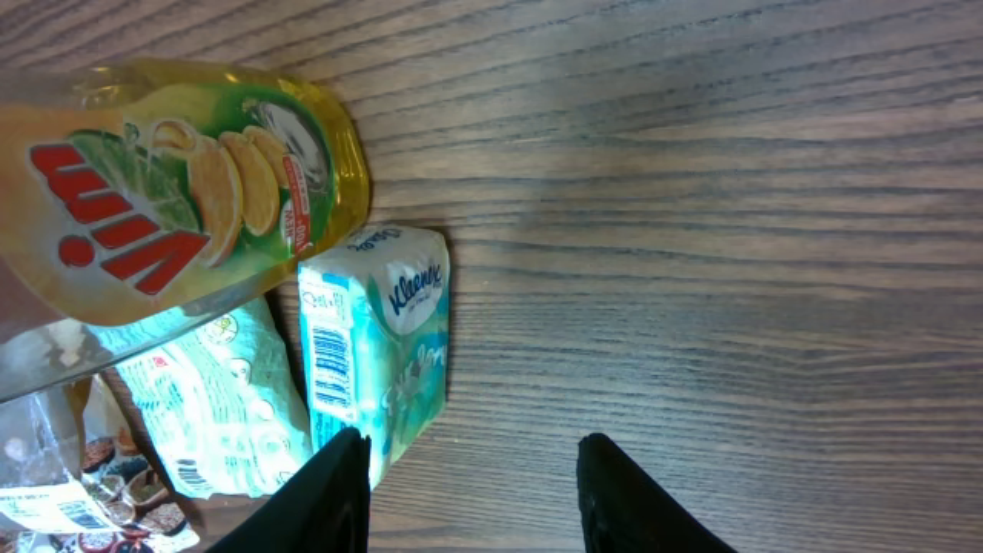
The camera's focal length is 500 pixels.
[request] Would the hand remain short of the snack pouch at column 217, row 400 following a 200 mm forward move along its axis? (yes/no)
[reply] No
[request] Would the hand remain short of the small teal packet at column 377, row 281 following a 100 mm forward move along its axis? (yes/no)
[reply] No
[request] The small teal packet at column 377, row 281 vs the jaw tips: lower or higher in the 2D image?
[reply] Higher
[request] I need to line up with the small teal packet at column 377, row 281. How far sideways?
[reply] 1.2 in to the left
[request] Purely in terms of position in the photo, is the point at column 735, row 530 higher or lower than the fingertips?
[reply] Lower
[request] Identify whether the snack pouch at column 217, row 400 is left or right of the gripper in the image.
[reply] Left
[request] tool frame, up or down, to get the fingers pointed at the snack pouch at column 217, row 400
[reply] Down
